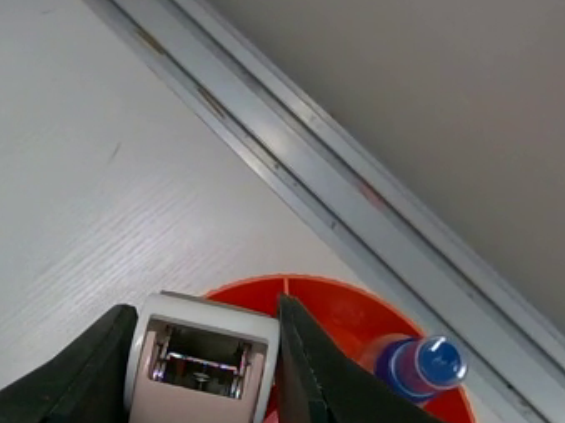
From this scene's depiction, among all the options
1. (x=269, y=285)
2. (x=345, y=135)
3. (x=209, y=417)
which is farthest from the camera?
(x=345, y=135)

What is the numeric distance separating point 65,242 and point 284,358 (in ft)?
0.880

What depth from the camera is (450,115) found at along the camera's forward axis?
384mm

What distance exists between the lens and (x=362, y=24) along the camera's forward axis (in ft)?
1.263

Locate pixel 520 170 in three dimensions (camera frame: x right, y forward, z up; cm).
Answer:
(13.1, 37.4, 2.2)

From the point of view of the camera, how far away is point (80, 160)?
377mm

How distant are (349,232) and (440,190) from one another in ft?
0.211

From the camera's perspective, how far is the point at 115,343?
0.373ft

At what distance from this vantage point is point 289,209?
1.263ft

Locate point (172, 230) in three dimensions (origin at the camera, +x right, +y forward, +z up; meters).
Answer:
(-0.063, 0.371, -0.011)

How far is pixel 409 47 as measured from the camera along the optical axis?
37.4 cm

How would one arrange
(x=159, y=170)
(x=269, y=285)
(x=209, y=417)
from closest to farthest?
(x=209, y=417) → (x=269, y=285) → (x=159, y=170)

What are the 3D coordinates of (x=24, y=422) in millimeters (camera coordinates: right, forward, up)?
(-32, 78, -26)

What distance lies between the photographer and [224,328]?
0.417 ft

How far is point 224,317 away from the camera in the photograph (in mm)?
129

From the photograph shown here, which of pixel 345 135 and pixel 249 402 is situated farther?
pixel 345 135

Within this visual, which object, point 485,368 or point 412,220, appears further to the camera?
point 412,220

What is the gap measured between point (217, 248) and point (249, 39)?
0.160 m

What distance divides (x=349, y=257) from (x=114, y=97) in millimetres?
171

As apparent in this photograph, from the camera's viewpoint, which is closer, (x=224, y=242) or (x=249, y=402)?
(x=249, y=402)

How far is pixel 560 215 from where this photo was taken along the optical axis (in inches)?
14.67

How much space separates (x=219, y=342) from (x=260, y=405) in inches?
0.58

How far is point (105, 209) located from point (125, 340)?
260 mm
